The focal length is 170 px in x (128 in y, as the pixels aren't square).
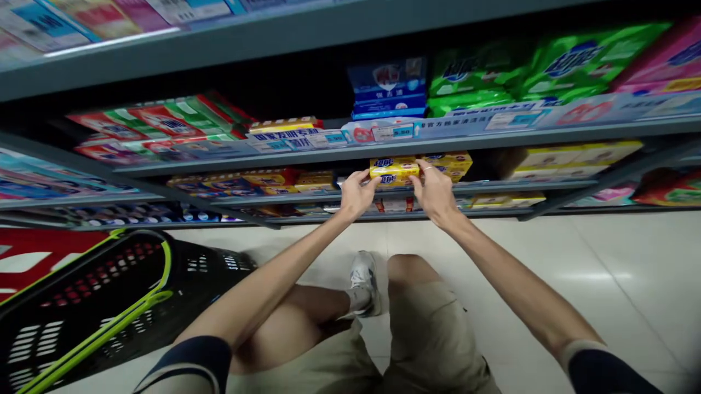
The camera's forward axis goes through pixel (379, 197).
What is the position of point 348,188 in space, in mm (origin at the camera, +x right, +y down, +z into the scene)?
(-62, -24, 346)

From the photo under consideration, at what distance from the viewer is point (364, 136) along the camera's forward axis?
0.299 metres

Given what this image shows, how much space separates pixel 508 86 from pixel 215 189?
74.7 cm

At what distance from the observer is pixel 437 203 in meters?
0.310

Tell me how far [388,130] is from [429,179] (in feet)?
0.431

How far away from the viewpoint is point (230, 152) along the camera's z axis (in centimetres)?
34.8

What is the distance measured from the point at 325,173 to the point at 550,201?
79.9cm

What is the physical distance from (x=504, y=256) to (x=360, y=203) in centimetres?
26.4

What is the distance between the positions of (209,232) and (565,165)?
1597 millimetres

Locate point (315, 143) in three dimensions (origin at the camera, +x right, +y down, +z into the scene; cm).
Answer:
(-11.6, -13.2, 31.7)

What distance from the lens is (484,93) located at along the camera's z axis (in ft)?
0.876

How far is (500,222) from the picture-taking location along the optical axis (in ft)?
2.665

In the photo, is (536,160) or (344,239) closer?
(536,160)

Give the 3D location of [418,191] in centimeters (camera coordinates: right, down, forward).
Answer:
(8.0, -1.5, 34.4)

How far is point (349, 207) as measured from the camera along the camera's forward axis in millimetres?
326

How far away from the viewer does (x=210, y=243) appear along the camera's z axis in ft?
3.147

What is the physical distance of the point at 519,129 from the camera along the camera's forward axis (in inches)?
11.31

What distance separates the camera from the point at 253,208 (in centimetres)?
69.5

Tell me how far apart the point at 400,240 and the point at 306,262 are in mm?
606
